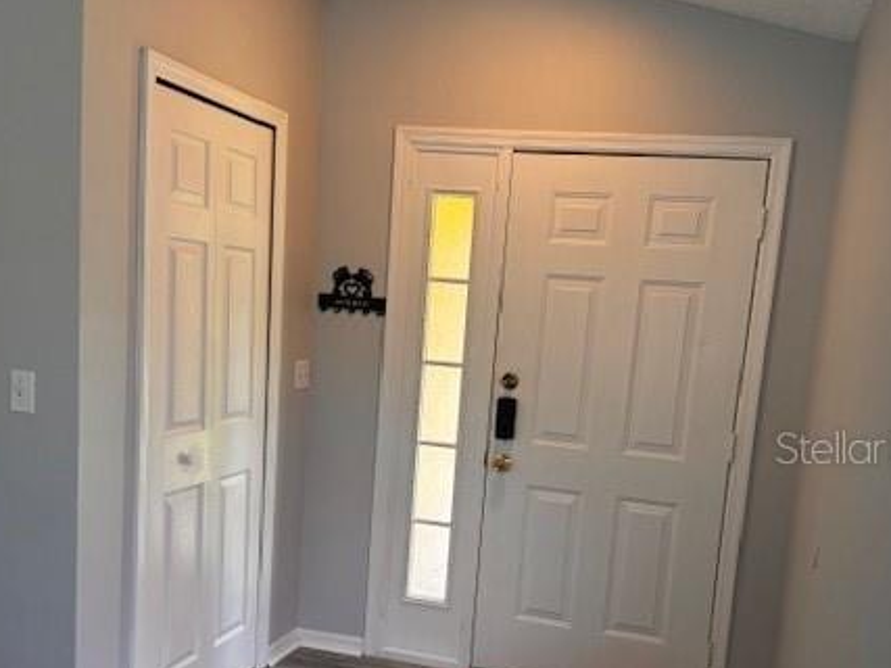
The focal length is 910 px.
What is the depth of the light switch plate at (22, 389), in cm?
242.6
